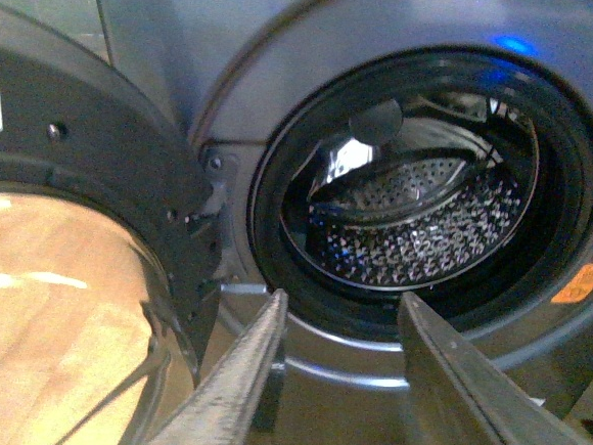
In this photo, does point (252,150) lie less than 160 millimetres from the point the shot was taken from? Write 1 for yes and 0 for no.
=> 0
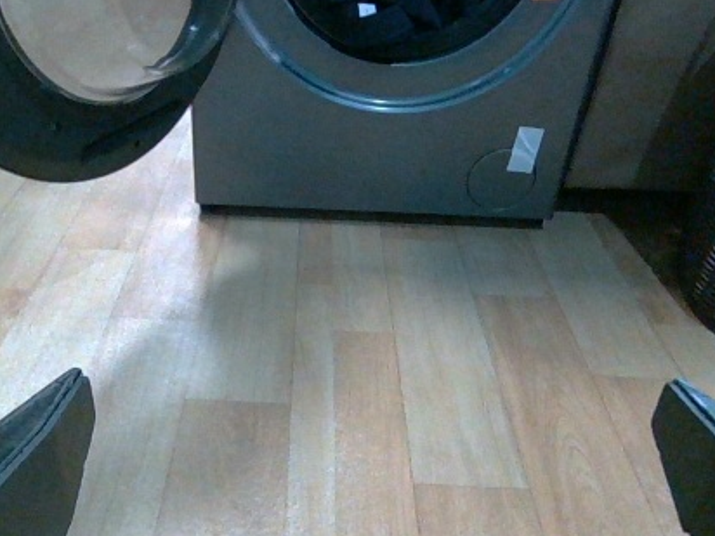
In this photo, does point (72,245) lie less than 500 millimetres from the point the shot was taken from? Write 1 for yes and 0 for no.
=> 0
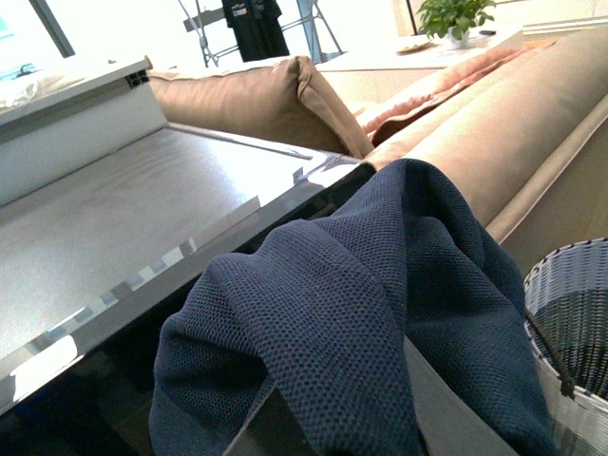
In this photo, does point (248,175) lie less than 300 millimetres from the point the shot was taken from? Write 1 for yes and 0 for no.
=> 0
